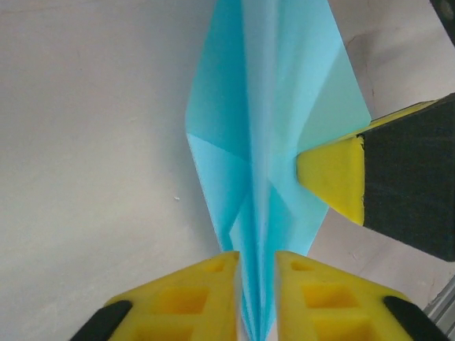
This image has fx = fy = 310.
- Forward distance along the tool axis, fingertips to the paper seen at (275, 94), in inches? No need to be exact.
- About 3 inches along the axis.
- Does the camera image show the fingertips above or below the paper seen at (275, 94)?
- The fingertips appear below the paper seen at (275, 94) in the camera image.
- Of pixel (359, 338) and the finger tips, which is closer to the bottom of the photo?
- Pixel (359, 338) is nearer the bottom of the photo than the finger tips.
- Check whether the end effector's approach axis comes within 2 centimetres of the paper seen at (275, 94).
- No.
